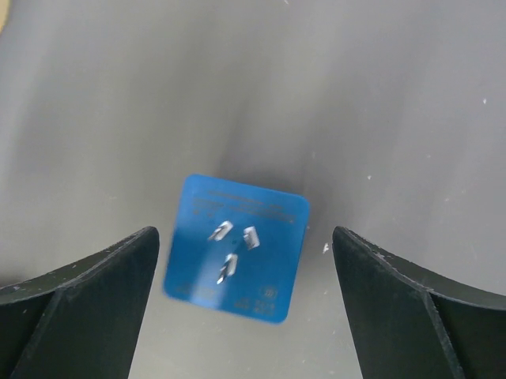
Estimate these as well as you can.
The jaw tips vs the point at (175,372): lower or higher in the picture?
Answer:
Higher
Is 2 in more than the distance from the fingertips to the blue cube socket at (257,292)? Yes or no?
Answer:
Yes
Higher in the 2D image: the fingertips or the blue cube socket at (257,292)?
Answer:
The fingertips
